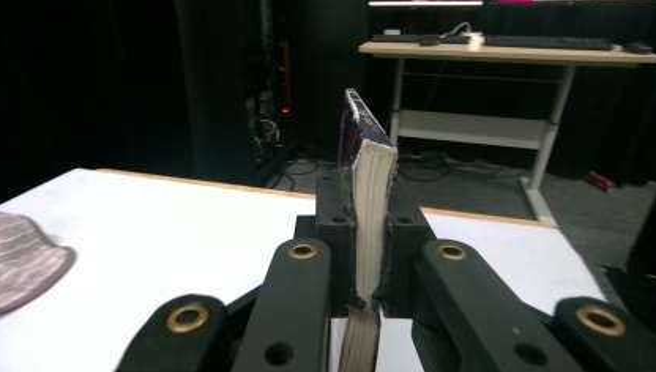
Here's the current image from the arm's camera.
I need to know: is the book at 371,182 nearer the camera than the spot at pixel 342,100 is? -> Yes.
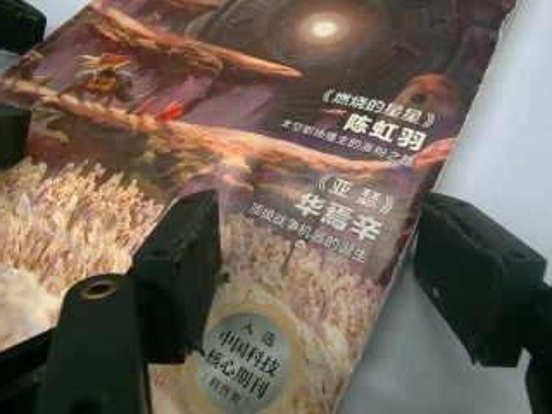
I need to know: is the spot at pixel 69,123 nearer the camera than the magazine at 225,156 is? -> No.
